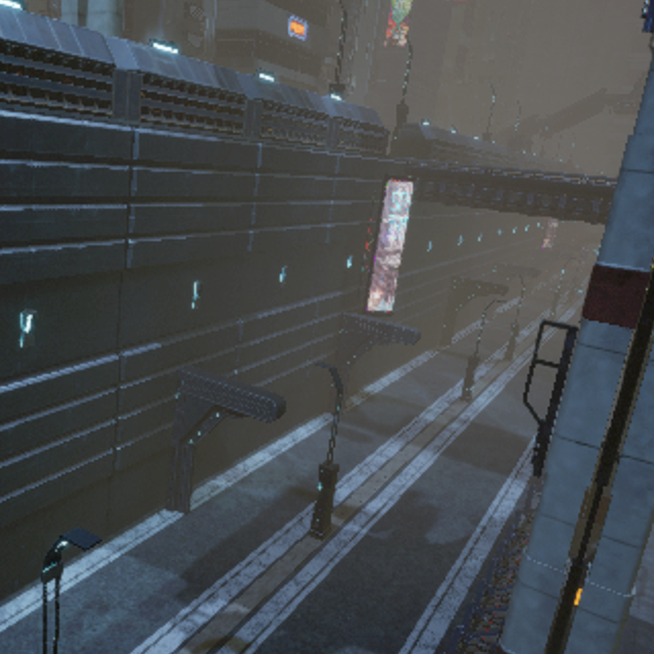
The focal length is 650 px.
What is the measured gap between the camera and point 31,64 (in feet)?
43.7

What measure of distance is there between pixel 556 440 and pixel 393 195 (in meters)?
20.5

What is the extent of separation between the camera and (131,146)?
53.0ft

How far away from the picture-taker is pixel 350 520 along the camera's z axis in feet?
74.1

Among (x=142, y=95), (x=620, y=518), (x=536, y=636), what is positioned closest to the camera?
(x=620, y=518)

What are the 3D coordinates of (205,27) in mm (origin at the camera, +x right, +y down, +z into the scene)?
(-7067, -16960, 36667)

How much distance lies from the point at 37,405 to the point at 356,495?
12936mm

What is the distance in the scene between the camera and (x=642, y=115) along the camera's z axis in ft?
42.8

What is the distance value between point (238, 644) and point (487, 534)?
10571 mm

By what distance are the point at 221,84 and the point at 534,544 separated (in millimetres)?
15101

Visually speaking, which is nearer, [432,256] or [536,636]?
[536,636]

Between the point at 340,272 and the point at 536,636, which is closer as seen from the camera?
the point at 536,636

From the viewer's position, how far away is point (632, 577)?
14475mm

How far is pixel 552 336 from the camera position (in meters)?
55.4

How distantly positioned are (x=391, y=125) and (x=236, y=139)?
43541 millimetres

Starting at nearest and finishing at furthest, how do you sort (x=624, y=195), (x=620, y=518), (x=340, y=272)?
(x=624, y=195) < (x=620, y=518) < (x=340, y=272)

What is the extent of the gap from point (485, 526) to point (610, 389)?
11331 millimetres

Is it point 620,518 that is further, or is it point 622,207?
point 620,518

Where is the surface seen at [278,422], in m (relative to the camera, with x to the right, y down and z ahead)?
(-2.19, 4.07, 27.80)

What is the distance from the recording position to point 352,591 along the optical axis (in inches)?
738

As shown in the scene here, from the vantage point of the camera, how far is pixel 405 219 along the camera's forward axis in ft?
116

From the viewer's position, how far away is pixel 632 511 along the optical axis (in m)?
14.2

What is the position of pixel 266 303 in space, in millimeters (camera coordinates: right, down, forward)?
(-2394, -867, 24500)
